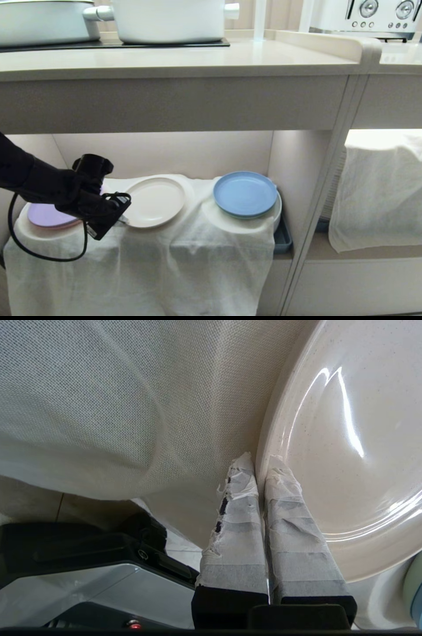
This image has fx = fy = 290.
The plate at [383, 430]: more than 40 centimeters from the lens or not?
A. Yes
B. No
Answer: B.
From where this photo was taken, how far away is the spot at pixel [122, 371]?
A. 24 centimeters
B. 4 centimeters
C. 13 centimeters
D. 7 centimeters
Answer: C.
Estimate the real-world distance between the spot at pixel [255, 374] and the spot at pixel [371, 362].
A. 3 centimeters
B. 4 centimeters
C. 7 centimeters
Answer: C.
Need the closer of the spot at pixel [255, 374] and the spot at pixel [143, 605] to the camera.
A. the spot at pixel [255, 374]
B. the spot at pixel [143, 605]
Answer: A.
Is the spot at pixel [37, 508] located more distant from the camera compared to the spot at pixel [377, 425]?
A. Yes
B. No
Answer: A.
